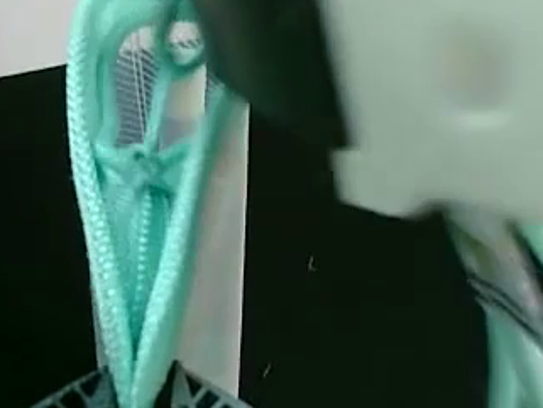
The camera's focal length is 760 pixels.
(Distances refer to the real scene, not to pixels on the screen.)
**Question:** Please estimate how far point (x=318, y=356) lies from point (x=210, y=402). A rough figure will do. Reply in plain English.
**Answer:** About 203 mm apart.

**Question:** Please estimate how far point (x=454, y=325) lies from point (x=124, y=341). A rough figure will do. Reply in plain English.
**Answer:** About 222 mm apart.

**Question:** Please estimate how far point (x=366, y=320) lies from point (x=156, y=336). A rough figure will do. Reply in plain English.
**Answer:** About 205 mm apart.

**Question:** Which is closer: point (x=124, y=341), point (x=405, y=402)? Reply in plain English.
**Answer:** I'd say point (x=124, y=341).

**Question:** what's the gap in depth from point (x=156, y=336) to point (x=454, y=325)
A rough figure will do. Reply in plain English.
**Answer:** That's about 194 mm.

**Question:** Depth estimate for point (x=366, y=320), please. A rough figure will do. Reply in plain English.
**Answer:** 332 mm or so.

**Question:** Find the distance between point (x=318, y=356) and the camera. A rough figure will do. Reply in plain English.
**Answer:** Maybe 322 mm.

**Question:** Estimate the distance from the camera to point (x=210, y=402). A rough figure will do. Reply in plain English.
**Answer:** About 124 mm.

